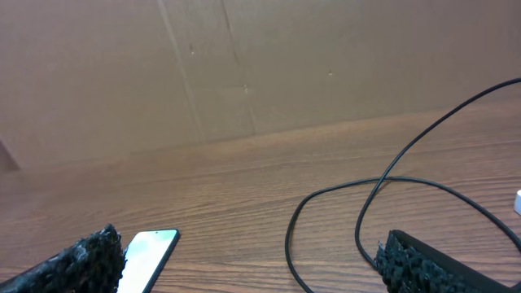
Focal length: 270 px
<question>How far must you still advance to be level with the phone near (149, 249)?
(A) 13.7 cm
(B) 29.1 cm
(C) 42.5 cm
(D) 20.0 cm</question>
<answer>D</answer>
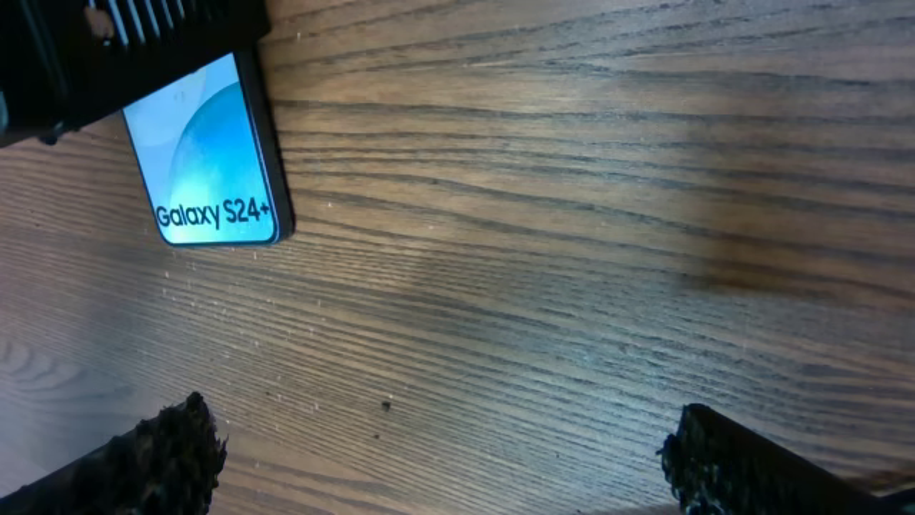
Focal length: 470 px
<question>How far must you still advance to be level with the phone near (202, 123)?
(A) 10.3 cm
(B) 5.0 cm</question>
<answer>A</answer>
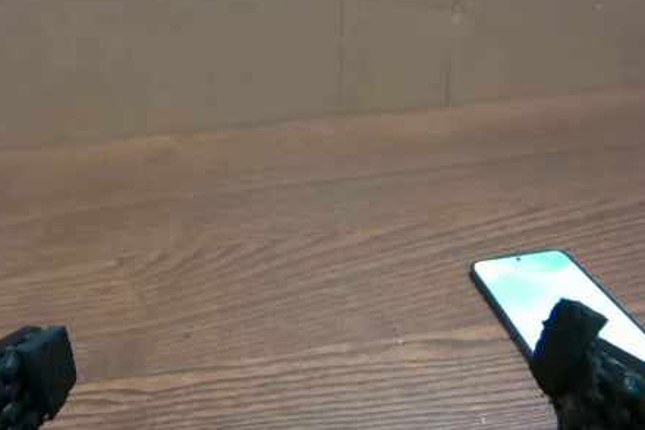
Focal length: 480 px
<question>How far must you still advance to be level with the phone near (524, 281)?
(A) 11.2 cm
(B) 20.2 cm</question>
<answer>B</answer>
